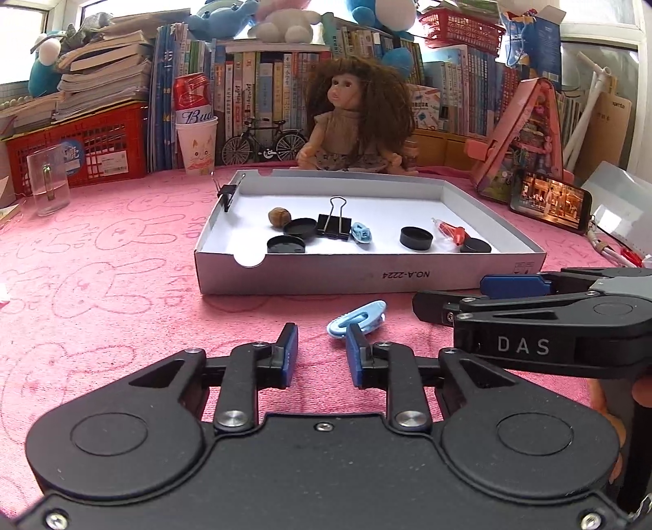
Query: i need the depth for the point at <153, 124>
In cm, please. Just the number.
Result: 47.7
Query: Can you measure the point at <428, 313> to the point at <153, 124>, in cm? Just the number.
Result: 57.6
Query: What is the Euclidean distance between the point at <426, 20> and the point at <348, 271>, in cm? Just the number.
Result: 74.5
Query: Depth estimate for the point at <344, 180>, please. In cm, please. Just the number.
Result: 40.3
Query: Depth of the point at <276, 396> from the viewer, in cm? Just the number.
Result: 14.1
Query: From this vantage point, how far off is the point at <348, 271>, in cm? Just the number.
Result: 20.6
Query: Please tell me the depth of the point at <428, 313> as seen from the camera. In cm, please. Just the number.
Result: 15.4
